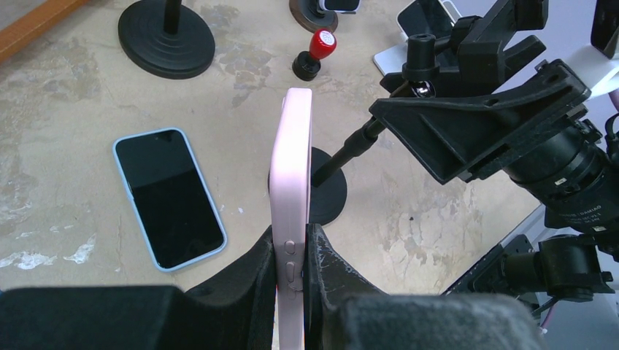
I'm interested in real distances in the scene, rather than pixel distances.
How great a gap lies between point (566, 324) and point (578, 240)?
242 mm

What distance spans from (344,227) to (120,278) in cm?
26.6

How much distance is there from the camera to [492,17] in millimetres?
195

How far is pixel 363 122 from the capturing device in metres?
0.515

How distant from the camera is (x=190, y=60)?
39.1cm

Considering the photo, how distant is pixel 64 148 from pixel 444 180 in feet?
1.170

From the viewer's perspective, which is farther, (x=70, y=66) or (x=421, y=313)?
(x=70, y=66)

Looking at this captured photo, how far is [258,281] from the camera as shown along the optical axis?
83mm

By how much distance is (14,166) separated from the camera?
11.33 inches

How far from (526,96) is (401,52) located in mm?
476

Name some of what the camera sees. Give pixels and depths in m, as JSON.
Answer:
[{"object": "blue phone", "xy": [169, 197], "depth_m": 0.329}, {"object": "bench", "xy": [58, 109], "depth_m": 0.319}, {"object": "pink phone", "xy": [290, 168], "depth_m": 0.097}]

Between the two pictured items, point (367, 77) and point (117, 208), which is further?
point (367, 77)

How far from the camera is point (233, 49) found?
1.458ft

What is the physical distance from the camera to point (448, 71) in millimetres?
244

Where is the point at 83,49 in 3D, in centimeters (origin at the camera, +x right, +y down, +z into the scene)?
(-26.0, -14.5, 35.0)

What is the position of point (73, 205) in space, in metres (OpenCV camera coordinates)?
(-0.232, 0.027, 0.298)

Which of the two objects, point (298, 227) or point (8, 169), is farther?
point (8, 169)

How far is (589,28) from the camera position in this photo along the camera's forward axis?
0.572m
